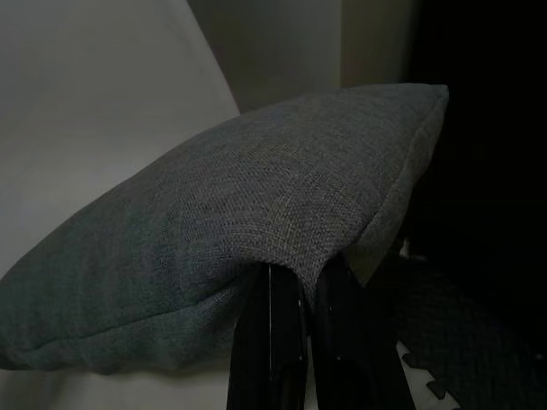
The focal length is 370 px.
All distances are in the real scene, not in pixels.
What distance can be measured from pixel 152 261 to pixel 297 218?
0.195 ft

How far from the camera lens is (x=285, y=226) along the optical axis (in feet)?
0.30

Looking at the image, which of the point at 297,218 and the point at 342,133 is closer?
the point at 297,218

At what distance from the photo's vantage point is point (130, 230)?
14.5 cm

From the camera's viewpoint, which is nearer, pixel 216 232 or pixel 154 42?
pixel 216 232

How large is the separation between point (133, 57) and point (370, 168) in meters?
0.41

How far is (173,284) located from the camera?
0.12 m

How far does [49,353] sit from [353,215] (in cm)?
21.0

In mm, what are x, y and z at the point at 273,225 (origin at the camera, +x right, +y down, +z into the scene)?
(0, 5, 93)

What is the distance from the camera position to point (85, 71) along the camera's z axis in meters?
0.47

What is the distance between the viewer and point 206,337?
121 millimetres

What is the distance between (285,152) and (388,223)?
0.145ft

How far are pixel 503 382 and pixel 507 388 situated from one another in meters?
0.01

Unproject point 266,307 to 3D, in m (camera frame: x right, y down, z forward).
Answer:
(-0.001, 0.022, 0.078)

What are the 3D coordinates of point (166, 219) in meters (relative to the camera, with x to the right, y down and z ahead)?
(-0.037, 0.005, 0.125)

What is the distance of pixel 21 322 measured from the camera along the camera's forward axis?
22.1 centimetres

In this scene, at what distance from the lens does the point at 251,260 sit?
9.2 cm

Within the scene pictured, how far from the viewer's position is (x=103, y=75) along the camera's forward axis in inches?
18.31

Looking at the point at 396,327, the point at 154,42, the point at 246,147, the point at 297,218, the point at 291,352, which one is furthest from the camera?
the point at 396,327

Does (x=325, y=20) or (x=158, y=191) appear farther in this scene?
(x=325, y=20)

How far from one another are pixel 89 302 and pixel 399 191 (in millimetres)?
144

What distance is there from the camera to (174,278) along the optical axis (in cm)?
11.6

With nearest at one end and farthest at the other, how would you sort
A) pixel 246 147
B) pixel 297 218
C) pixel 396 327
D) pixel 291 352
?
pixel 291 352 → pixel 297 218 → pixel 246 147 → pixel 396 327
